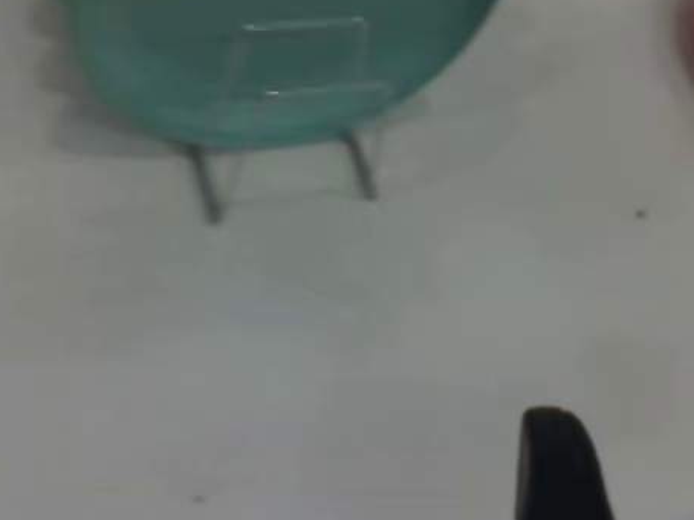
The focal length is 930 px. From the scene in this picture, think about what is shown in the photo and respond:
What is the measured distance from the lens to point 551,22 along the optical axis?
458mm

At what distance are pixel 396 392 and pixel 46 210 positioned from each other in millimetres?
152

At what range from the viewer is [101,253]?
36.3cm

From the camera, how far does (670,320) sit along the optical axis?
393 millimetres

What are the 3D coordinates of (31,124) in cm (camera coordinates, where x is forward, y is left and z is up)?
(38.3, 12.6, 5.4)

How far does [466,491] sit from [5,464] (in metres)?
0.16

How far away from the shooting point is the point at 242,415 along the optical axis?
1.115 ft

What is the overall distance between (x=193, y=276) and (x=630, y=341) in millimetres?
180

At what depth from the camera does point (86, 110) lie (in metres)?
0.39

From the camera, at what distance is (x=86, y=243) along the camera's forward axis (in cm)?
36.4

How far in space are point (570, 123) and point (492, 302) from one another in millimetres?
105

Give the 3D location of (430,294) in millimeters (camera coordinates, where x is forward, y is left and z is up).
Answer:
(374, -33, -14)

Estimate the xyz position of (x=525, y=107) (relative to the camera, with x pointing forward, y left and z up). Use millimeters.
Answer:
(429, -82, 70)

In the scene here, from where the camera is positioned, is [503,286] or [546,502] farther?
[503,286]

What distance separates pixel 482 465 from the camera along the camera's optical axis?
1.130 feet

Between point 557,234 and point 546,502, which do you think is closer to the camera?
point 546,502

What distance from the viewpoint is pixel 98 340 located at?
1.136 ft

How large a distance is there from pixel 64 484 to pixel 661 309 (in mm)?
246

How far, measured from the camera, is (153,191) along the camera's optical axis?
37.8cm

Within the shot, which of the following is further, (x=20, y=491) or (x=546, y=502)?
(x=20, y=491)

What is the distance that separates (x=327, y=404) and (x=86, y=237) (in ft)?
0.37
